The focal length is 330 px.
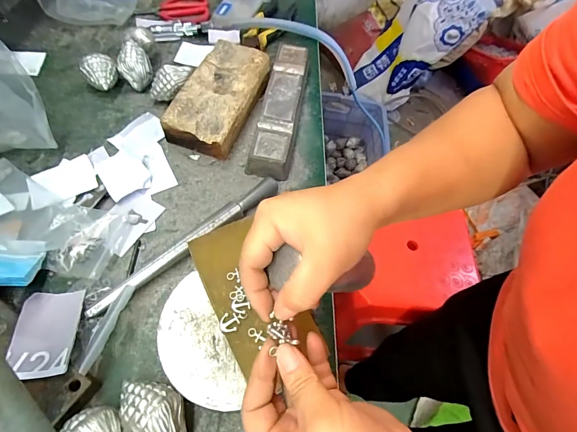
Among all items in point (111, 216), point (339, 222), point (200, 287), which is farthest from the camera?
point (111, 216)

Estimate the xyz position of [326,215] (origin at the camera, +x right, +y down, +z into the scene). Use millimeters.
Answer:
(24, 0, 212)

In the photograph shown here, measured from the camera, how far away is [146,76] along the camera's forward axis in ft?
1.593

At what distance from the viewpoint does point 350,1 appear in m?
1.549

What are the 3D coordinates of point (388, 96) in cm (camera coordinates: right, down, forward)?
(42.2, -50.2, 140.8)

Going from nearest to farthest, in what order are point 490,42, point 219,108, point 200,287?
1. point 200,287
2. point 219,108
3. point 490,42

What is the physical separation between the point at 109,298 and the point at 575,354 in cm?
36.4

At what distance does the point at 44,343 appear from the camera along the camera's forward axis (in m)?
0.297

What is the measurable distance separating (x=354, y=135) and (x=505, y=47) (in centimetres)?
88.1

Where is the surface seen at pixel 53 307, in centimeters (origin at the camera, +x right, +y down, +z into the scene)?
(-22.2, 8.6, 31.5)

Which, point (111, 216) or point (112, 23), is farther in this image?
point (112, 23)

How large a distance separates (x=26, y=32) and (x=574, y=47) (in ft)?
2.416

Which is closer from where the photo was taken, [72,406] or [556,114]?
[556,114]

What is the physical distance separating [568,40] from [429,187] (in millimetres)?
119

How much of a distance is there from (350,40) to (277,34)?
3.543 ft

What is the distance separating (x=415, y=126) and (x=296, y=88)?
4.080 ft

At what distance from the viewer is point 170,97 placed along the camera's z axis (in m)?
0.477

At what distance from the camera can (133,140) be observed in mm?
455

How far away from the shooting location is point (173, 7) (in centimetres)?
59.9

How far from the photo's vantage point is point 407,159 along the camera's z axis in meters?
0.248

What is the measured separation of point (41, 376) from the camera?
281 mm

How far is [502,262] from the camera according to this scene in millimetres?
1065

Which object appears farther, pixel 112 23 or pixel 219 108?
pixel 112 23
